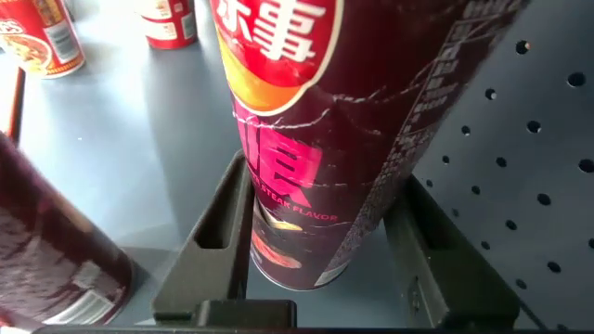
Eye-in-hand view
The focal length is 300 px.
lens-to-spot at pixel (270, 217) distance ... 10.2 centimetres.
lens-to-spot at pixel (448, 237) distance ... 8.7 centimetres.
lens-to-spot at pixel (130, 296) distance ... 21.2 centimetres.
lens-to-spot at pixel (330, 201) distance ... 8.4 centimetres.
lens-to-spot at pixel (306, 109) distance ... 6.1 centimetres.
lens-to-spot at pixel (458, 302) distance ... 6.9 centimetres.
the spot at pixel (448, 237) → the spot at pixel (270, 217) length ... 5.5 centimetres.
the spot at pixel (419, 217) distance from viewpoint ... 9.7 centimetres.
